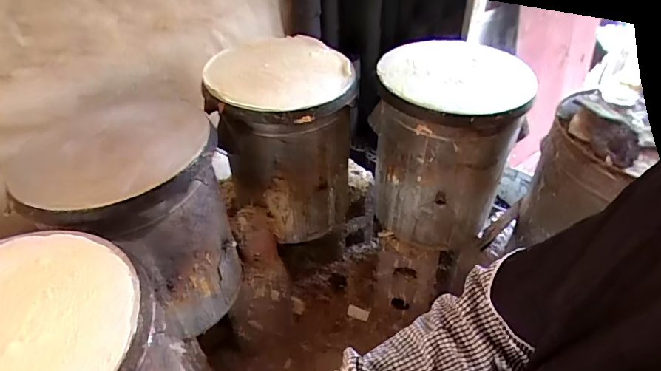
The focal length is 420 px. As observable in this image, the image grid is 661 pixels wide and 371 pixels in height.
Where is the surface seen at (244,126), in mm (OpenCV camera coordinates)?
(-207, -141, 999)

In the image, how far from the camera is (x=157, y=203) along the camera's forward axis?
785 millimetres

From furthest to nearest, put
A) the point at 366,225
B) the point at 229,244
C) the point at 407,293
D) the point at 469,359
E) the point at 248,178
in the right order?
the point at 366,225, the point at 407,293, the point at 248,178, the point at 229,244, the point at 469,359

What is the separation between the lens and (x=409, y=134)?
3.494 feet

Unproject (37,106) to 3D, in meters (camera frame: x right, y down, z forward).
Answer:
(-0.759, -0.206, 1.076)

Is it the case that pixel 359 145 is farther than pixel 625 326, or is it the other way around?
pixel 359 145

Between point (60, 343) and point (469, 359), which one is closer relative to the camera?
point (469, 359)

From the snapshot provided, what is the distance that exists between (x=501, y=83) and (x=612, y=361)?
1064mm

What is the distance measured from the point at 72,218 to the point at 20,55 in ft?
1.70

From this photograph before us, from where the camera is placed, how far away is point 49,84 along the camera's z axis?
106.4 centimetres

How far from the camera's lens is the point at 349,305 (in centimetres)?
156.3

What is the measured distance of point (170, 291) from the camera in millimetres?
937

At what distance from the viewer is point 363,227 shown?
1.65 metres

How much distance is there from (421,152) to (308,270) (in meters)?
0.74

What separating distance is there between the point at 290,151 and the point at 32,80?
661 millimetres

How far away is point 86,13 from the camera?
1.01 meters

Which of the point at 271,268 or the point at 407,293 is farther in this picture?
the point at 407,293

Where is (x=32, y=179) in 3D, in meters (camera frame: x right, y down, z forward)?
(-0.537, -0.010, 0.748)

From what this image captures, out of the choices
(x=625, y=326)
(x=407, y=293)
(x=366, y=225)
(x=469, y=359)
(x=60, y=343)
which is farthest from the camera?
(x=366, y=225)

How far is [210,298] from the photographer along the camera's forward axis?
3.401ft

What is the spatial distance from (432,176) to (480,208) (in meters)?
0.21

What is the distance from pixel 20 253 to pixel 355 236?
1.18 m

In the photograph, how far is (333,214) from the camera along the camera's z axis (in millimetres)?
1298
